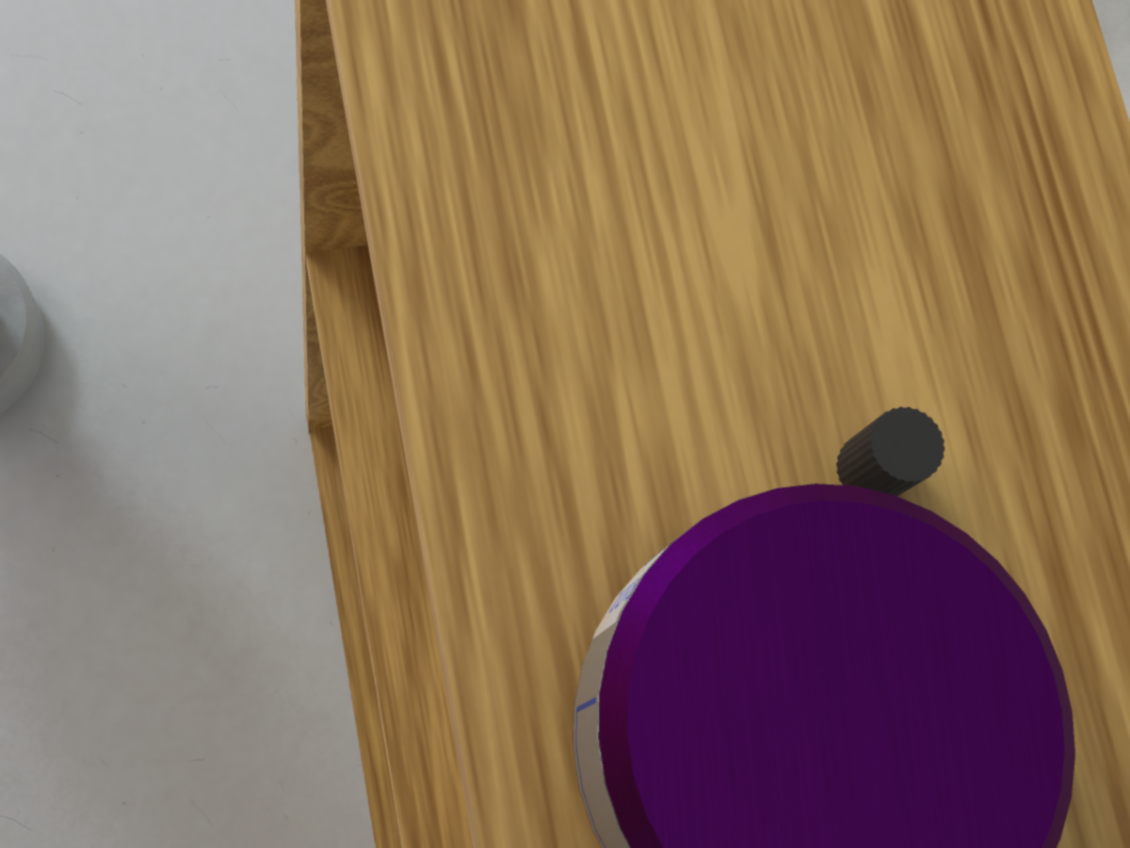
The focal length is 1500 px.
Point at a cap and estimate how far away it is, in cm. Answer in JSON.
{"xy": [892, 452], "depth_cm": 28.4}
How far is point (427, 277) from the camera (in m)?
0.300
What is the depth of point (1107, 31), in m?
0.925
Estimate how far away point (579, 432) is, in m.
0.296
